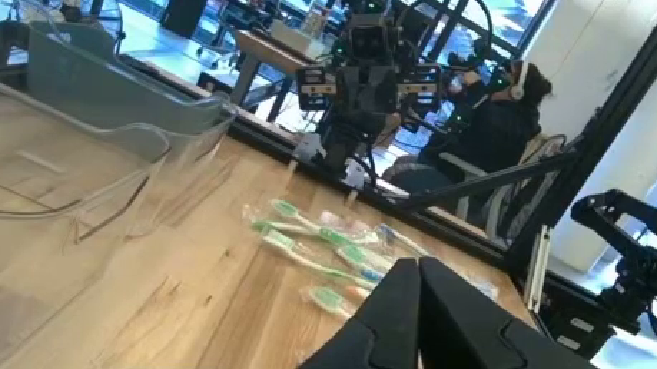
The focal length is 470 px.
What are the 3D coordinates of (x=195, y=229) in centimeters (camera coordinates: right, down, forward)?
(-12.9, 4.5, 47.2)

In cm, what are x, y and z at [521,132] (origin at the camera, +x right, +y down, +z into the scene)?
(96.5, -26.1, 222.8)

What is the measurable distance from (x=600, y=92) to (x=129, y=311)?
4.653m

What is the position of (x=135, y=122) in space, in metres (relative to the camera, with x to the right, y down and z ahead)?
(-0.212, -0.068, 0.543)

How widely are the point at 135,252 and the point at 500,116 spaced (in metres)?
2.124

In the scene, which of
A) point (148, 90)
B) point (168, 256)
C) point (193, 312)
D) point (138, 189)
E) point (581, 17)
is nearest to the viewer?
point (138, 189)

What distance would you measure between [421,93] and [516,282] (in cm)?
39.0

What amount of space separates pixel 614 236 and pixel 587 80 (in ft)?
12.831

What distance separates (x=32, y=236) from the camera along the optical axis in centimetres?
24.6

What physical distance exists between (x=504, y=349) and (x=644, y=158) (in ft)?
15.733

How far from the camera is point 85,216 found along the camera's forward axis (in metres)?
0.267

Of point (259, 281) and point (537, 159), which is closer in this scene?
point (259, 281)

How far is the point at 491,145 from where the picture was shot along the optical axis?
2267 mm

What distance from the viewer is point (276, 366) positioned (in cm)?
35.0

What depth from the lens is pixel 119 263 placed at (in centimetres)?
38.0

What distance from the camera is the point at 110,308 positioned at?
1.103 ft

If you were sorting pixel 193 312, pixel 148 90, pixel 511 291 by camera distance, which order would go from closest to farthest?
pixel 193 312, pixel 148 90, pixel 511 291

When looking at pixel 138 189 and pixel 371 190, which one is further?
pixel 371 190

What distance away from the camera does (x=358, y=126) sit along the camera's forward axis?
726 millimetres

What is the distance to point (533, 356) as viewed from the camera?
58mm

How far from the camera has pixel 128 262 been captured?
38.6cm

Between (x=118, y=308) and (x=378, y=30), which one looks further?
(x=378, y=30)

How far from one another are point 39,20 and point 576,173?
768 mm
